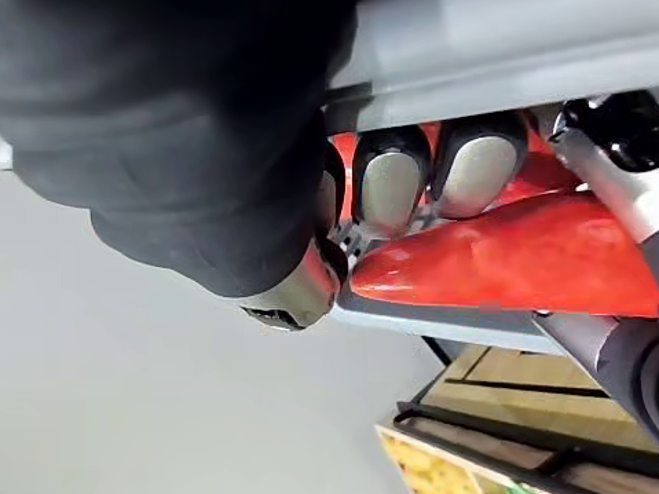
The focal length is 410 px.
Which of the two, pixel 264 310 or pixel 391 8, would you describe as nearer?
pixel 391 8

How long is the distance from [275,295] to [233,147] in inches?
1.86

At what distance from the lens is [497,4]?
0.07 metres

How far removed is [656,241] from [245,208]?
0.10 m

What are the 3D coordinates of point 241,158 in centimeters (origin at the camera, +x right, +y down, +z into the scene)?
(-1.3, -1.3, 6.1)

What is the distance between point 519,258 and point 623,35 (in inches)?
2.95

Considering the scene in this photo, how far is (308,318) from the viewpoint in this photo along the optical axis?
0.12 m

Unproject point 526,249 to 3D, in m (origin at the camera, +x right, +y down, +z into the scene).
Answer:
(0.061, 0.001, 0.133)

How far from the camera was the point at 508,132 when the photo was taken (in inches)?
3.87

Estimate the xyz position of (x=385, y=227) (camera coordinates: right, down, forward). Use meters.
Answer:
(0.015, -0.005, 0.111)

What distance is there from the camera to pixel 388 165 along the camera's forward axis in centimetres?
9.5

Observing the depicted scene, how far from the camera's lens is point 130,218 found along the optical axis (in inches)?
2.68

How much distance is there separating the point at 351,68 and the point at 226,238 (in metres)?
0.04

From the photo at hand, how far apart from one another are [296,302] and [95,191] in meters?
0.06

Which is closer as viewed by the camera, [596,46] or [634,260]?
[596,46]

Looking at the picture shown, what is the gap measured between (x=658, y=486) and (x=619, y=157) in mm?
435

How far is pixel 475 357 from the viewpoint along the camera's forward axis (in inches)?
37.83

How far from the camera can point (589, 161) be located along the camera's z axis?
0.13 meters

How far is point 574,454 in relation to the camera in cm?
50.4

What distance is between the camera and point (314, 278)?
103 millimetres
